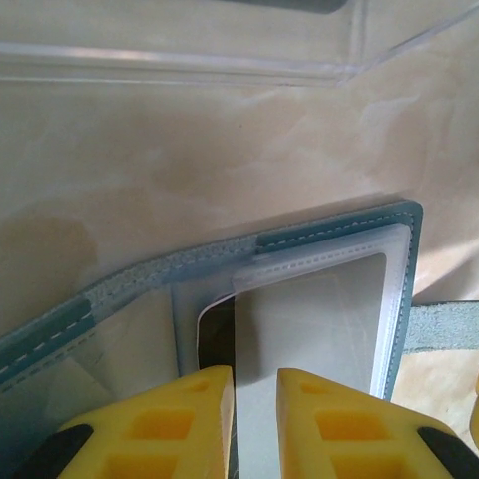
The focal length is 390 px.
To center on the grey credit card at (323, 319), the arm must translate right.
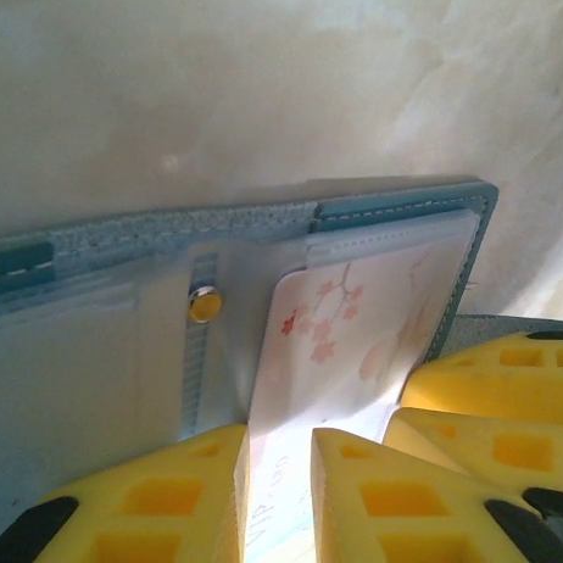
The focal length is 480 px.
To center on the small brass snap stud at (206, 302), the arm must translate left.
